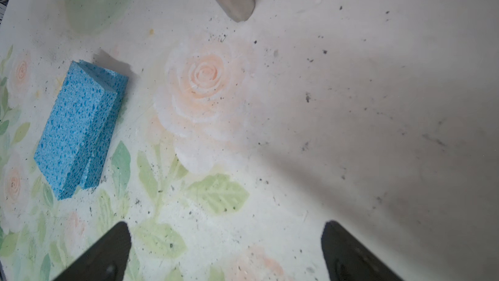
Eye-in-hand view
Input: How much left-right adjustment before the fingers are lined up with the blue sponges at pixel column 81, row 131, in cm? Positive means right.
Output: -14.2
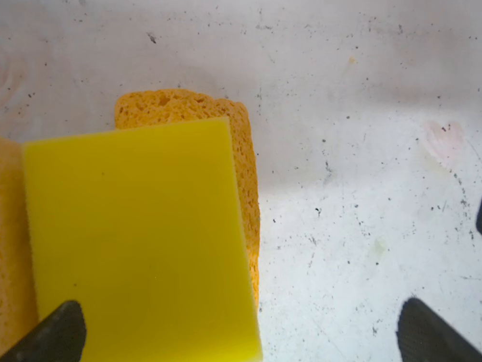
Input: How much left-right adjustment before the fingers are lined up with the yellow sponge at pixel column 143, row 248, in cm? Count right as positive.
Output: -3.3
